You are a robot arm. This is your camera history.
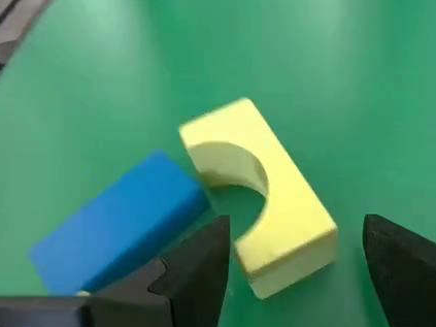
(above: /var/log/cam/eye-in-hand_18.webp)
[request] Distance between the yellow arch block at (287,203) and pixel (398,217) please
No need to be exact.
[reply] Around 50 millimeters, point to point.
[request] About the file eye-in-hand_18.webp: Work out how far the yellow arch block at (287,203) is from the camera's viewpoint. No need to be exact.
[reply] Maybe 100 millimeters.
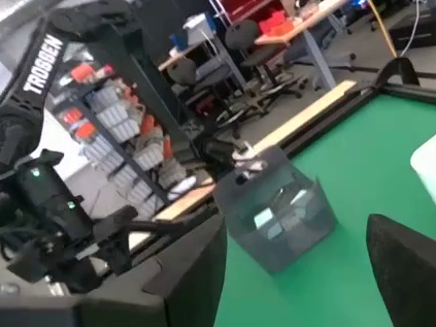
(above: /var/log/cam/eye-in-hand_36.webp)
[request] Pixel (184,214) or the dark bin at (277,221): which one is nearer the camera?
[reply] The dark bin at (277,221) is nearer the lens.
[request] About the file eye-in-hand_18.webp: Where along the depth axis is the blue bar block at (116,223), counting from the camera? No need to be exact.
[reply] The camera is 128 millimeters from the blue bar block at (116,223).
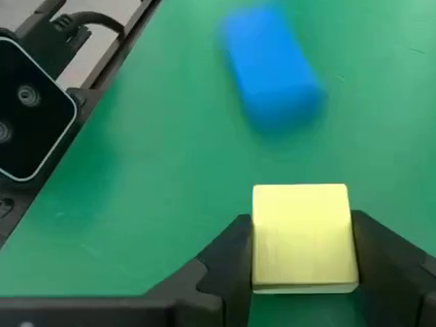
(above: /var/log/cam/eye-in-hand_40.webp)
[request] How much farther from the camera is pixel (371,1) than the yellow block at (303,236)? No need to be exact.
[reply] 57 millimeters behind.
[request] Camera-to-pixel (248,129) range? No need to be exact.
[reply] About 130 millimeters from the camera.
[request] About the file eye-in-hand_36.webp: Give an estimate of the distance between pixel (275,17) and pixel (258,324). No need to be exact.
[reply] Roughly 2536 millimeters.
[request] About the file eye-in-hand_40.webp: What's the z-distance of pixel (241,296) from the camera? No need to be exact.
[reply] Approximately 77 millimeters.
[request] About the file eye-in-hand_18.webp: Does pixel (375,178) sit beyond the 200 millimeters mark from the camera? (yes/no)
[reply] no
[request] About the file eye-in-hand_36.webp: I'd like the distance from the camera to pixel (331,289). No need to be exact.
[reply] The depth is 365 millimeters.
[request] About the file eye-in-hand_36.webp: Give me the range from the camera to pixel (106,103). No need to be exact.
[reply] Close to 2641 millimeters.
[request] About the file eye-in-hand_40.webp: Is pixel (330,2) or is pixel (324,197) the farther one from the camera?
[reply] Pixel (330,2), by depth.
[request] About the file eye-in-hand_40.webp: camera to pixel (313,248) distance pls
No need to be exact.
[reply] About 91 millimeters from the camera.
